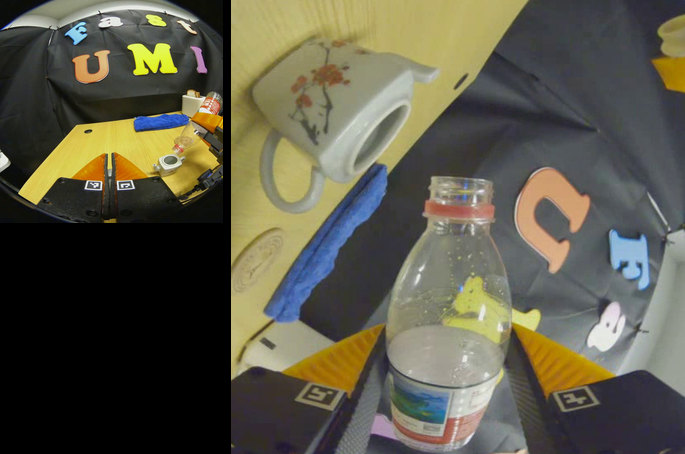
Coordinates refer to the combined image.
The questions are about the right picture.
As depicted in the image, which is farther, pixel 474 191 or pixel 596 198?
pixel 596 198

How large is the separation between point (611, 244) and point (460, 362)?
1.143 m

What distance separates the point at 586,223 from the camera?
968 millimetres

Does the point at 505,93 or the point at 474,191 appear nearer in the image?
the point at 474,191

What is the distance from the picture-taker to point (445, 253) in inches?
4.50

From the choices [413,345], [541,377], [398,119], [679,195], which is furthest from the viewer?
[679,195]

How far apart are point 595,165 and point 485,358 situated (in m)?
1.149

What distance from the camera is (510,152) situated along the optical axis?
85.1cm

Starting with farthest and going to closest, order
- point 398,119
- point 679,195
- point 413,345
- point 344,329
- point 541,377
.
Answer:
point 679,195, point 344,329, point 398,119, point 413,345, point 541,377

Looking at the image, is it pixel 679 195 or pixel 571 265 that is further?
pixel 679 195

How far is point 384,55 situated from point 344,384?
171 millimetres

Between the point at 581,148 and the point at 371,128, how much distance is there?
3.588 feet

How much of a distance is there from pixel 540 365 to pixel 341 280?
2.093 feet

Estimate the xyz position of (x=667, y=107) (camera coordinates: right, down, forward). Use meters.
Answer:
(0.850, -0.523, 0.718)

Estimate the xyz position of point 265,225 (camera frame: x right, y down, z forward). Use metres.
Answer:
(-0.199, 0.002, 0.227)

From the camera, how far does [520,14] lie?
0.521 m

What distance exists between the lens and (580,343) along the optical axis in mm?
883

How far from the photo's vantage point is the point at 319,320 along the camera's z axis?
595 mm

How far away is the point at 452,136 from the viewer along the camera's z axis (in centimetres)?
78.7

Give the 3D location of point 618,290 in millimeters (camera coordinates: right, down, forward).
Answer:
(712, 327, 1012)

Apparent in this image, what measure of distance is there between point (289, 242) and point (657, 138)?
1243 mm

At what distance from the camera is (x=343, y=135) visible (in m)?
0.101

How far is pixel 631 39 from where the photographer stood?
0.570 meters
